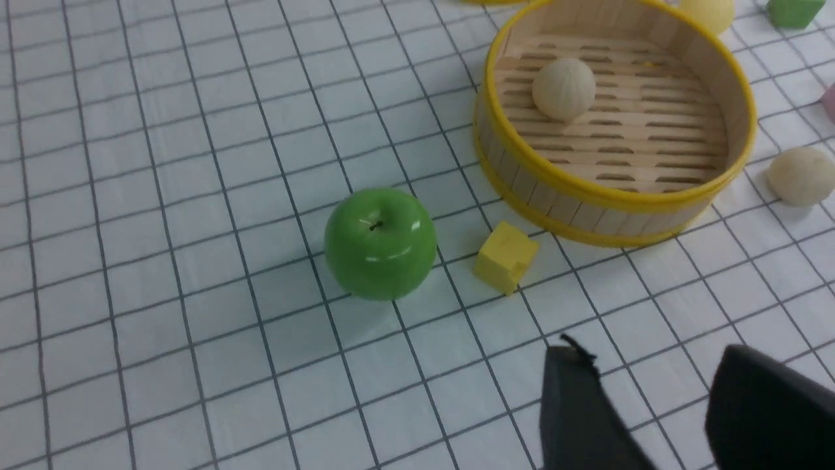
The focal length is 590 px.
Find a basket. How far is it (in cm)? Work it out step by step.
Position in the image: (607, 198)
Edge pixels: (474, 123), (755, 123)
Span in pixels = 755 − 474 = 281 px
Real span ≈ 21.8 cm
Depth = focal length × real span ÷ span in pixels = 590 × 21.8 ÷ 281 = 45.8 cm
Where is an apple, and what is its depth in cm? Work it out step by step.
Position in the image: (381, 239)
Edge pixels: (324, 244), (436, 244)
Span in pixels = 436 − 324 = 112 px
Real span ≈ 7.7 cm
Depth = focal length × real span ÷ span in pixels = 590 × 7.7 ÷ 112 = 40.6 cm
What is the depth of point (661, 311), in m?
0.451
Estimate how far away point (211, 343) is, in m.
0.414
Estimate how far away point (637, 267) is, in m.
0.471
